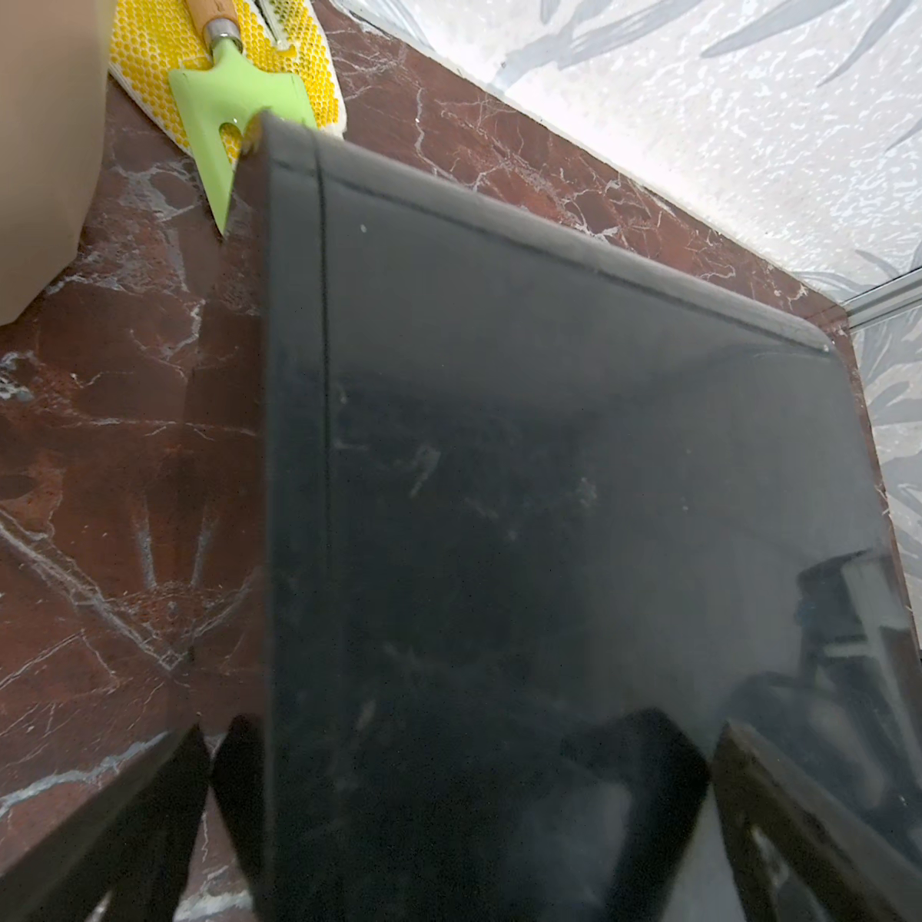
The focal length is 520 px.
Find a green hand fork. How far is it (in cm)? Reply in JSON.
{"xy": [223, 94], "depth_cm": 26.5}
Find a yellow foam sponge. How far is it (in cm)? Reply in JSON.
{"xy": [156, 43], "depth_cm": 25.9}
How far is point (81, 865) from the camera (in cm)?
6.6
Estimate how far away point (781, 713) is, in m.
0.114
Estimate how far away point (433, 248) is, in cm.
10.0
